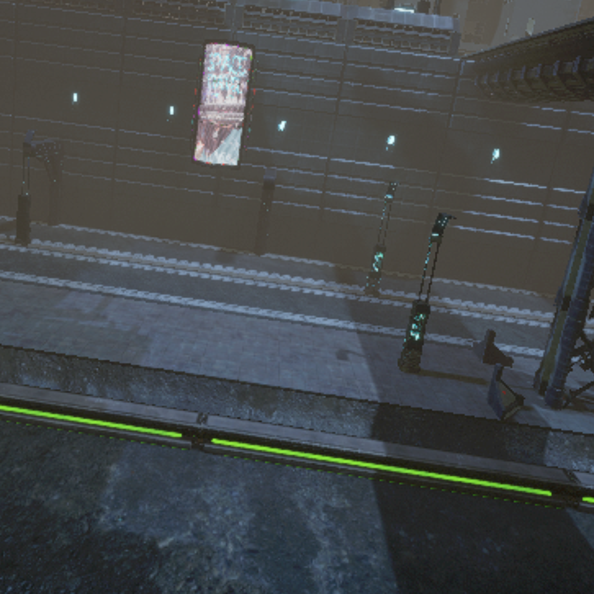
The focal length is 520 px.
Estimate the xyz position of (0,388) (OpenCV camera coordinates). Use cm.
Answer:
(-829, 249, 1440)

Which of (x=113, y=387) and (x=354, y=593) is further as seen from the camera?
(x=113, y=387)

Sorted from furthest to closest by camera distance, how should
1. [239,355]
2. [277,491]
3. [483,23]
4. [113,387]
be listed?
1. [483,23]
2. [239,355]
3. [113,387]
4. [277,491]

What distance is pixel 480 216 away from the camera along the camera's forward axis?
97.6ft

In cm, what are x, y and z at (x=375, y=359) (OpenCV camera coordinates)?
(268, 203, 1953)

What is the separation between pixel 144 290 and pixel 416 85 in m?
17.6

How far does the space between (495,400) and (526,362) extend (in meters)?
4.87

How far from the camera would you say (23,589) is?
1024cm

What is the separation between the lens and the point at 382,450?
15.2m

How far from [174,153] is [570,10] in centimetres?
3256

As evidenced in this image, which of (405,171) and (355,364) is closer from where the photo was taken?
(355,364)

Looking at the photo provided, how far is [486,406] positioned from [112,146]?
2236 centimetres

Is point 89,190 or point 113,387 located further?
point 89,190

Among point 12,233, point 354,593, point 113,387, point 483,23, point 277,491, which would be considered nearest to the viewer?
point 354,593

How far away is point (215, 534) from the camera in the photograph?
1238 cm

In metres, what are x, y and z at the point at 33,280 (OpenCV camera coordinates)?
(-10.93, -0.72, 20.83)

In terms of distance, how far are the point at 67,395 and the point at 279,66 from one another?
19.9 m

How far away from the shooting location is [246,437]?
48.3 feet

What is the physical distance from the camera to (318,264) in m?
29.8

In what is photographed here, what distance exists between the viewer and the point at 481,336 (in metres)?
23.4

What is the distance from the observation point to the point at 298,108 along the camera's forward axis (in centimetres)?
2733

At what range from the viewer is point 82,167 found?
91.9 feet

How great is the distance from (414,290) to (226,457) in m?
16.1
